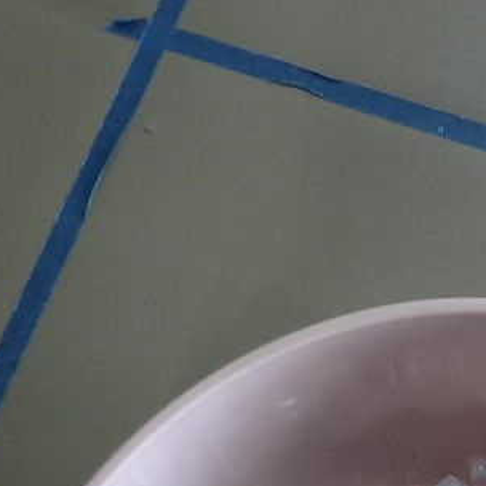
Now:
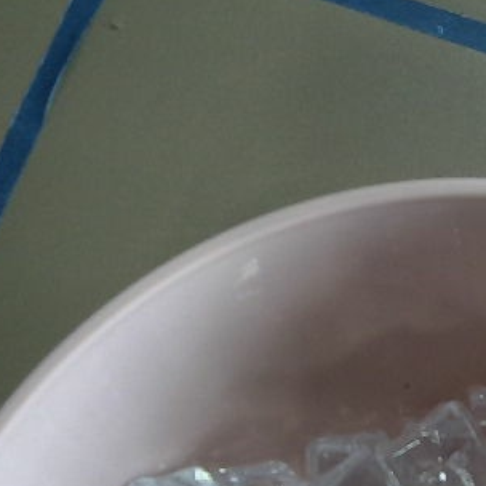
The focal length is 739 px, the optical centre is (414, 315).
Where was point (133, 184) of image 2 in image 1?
[165, 272]
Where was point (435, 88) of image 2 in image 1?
[436, 182]
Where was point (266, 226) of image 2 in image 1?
[294, 339]
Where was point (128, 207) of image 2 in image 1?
[161, 293]
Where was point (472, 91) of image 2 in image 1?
[469, 185]
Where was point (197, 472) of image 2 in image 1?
out of view
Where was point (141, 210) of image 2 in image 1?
[173, 296]
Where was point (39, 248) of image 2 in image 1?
[81, 332]
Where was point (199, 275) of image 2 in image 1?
[237, 381]
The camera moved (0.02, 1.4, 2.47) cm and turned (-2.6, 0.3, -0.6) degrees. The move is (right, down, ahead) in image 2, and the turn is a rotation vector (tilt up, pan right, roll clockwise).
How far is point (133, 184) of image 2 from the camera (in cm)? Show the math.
Match in image 1: (165, 272)
Lens distortion: small
Without the rotation = (165, 272) rotated by (2.6, -0.3, 0.6) degrees = (160, 235)
Disparity in y = 235 - 184 = 51 px
Pixels from centre = 235 - 315 = -80 px
Depth = (focal length * move down - pixels from centre * move ahead) / disparity = (739 * 1.4 - (-80) * 2.47) / 51 = (1034.6 - (-197.6)) / 51 = 1232.2 / 51 = 24.2 cm
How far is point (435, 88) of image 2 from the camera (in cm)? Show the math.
Match in image 1: (436, 182)
Lens distortion: small
Without the rotation = (436, 182) rotated by (2.6, -0.3, 0.6) degrees = (434, 147)
Disparity in y = 147 - 88 = 59 px
Pixels from centre = 147 - 315 = -168 px
Depth = (focal length * move down - pixels from centre * move ahead) / disparity = (739 * 1.4 - (-168) * 2.47) / 59 = (1034.6 - (-414.96)) / 59 = 1449.56 / 59 = 24.6 cm
